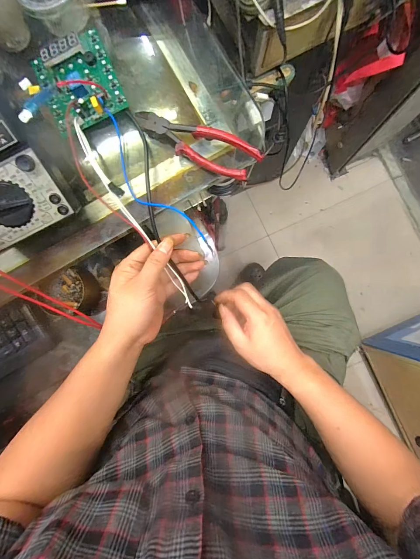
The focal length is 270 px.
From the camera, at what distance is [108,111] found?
0.325m

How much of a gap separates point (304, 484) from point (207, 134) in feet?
1.306

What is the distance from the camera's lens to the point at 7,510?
26.9cm

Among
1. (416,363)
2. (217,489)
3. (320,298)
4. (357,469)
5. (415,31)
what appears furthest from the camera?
(416,363)

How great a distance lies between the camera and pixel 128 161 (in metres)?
0.350

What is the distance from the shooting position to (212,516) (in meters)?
0.243

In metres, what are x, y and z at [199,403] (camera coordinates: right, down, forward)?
(-0.014, 0.161, 0.355)

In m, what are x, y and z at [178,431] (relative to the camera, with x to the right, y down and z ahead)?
(-0.037, 0.182, 0.325)

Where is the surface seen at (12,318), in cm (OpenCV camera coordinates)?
(-31.1, 6.2, 43.1)

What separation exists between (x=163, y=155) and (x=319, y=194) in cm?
101.4

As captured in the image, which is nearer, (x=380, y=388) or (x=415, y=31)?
(x=415, y=31)

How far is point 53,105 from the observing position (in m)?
0.337

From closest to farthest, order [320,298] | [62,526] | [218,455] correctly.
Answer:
1. [62,526]
2. [218,455]
3. [320,298]

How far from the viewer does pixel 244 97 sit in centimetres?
50.2

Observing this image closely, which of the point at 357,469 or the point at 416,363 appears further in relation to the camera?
the point at 416,363

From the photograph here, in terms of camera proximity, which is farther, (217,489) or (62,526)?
(217,489)

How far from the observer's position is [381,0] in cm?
44.4

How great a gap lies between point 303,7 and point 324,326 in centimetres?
51.2

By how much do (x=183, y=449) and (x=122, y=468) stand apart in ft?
0.238

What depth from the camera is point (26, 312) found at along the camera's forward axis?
0.430m

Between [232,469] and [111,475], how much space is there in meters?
0.137

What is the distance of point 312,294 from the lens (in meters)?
0.565

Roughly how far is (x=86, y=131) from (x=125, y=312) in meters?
0.236
